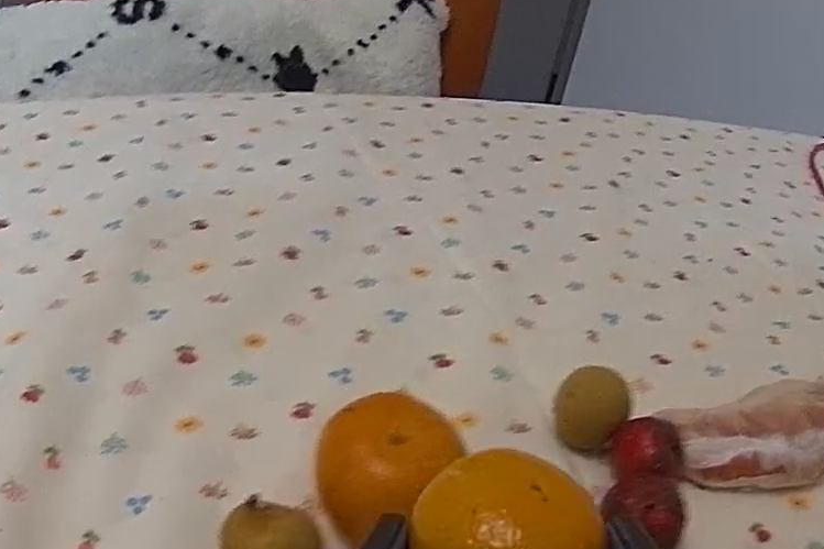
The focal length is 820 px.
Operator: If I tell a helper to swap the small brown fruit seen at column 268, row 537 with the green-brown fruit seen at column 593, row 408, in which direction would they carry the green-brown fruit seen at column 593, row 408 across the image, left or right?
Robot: left
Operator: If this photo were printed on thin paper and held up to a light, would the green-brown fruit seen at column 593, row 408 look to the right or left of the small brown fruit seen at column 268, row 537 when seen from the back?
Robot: left
